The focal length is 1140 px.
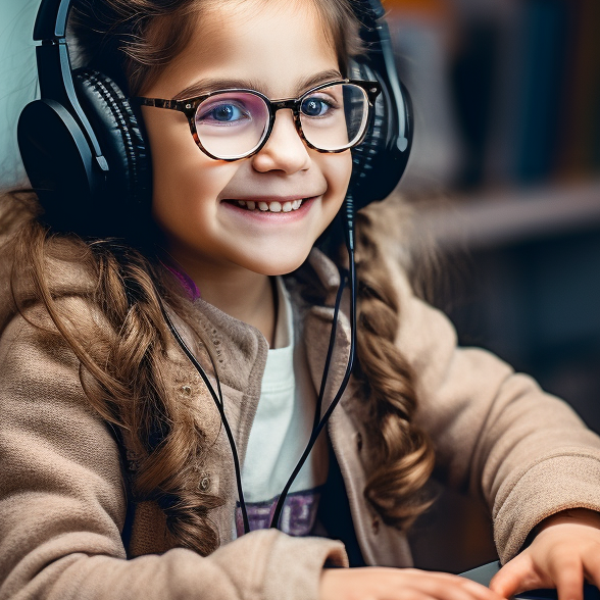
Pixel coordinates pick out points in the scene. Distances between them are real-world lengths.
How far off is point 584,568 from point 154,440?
309 mm

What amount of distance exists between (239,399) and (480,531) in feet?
4.35

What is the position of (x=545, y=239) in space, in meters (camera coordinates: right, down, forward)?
(0.55, -0.14, 2.54)

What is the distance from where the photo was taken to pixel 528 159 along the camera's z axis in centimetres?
224

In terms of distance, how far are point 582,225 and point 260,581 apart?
1.77 meters

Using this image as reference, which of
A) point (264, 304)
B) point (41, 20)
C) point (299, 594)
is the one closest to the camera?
point (299, 594)

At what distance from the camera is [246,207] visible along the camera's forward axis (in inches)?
33.9

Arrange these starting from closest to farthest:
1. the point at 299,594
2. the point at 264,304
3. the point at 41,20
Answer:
1. the point at 299,594
2. the point at 41,20
3. the point at 264,304

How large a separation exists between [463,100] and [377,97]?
1.35 meters

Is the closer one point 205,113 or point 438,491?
point 205,113

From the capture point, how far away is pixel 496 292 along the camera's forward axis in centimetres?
244

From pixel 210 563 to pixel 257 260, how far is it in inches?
10.2

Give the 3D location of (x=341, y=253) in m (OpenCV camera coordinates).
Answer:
(0.04, -0.04, 1.01)

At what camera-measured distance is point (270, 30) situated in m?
0.84

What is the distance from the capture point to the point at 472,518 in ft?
6.83

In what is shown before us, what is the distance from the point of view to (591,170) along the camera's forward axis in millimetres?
2309

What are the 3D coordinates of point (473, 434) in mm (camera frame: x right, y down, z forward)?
(147, 113, 964)

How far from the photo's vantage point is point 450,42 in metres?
2.16

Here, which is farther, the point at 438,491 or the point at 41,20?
the point at 438,491

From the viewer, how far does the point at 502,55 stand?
7.17 feet

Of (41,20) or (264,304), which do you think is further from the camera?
(264,304)

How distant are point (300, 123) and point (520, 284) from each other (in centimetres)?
177

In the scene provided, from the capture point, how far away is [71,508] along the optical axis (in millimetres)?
726
